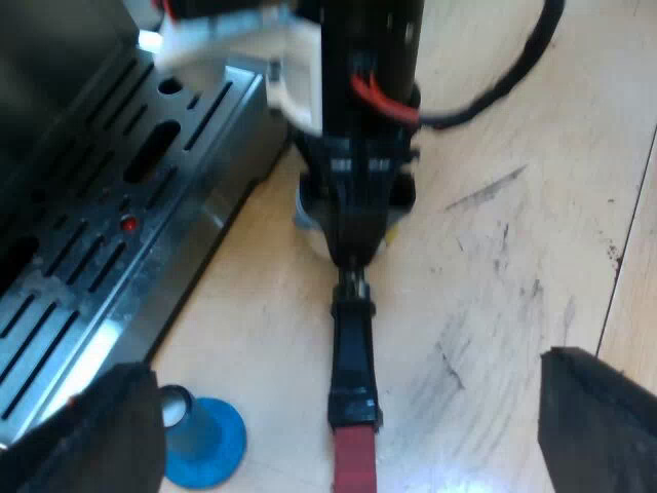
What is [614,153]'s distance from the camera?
0.436 metres

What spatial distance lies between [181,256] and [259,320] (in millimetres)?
63

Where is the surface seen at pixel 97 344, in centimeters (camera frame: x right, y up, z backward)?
(-12.9, -4.4, -33.8)

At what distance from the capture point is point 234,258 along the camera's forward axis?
0.420 meters

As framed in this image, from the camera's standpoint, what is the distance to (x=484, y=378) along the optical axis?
0.362 meters

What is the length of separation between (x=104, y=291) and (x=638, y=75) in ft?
1.337

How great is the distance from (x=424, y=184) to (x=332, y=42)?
7.67 inches

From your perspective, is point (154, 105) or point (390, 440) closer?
point (390, 440)

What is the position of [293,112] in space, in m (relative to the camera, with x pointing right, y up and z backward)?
(-0.020, 0.068, -0.284)

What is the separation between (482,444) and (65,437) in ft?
0.960

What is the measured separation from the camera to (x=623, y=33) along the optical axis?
0.496 meters

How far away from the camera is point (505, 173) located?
43.5 cm

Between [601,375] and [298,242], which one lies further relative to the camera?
[298,242]

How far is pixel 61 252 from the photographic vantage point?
0.368m

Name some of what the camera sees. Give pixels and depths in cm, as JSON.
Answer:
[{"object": "worktop", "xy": [513, 205], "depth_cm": 42.1}, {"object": "holder", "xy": [352, 339], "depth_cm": 34.3}, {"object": "drip tray", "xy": [92, 267], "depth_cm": 36.0}, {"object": "espresso machine", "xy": [41, 92], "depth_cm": 40.7}, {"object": "tamper", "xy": [205, 437], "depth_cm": 32.1}]

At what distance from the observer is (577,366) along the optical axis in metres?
0.106

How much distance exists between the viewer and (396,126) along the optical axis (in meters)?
0.286

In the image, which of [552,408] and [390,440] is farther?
[390,440]
